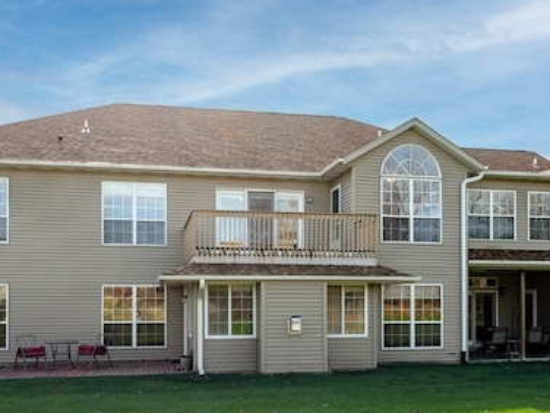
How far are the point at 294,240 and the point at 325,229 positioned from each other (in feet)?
3.03

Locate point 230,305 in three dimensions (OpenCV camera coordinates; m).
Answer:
(-1.17, 2.58, 15.70)

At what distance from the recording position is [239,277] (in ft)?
48.4

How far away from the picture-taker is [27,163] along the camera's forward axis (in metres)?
16.8

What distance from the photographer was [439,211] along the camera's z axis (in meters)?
18.1

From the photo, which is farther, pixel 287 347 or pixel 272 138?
pixel 272 138

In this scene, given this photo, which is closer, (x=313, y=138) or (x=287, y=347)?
(x=287, y=347)

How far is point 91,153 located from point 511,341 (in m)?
14.3

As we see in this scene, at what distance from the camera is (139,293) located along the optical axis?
17.8 m

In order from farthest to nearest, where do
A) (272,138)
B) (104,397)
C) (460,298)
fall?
(272,138) → (460,298) → (104,397)

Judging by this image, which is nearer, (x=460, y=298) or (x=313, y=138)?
(x=460, y=298)

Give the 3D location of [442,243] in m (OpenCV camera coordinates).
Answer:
(4.94, 1.11, 18.05)

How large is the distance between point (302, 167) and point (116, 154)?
563 centimetres

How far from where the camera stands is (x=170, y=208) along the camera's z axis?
1820 centimetres

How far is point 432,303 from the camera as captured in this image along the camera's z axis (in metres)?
17.8

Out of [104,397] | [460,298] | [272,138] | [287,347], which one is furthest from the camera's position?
[272,138]

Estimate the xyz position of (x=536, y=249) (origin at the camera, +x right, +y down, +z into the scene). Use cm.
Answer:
(833, 139, 1962)

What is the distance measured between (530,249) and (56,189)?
14.8 m

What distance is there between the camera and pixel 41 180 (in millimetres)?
17410

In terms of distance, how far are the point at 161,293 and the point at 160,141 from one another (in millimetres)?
4940

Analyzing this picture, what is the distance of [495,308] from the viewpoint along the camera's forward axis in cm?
2153

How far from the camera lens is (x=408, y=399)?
1111 cm

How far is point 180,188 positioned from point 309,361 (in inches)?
259
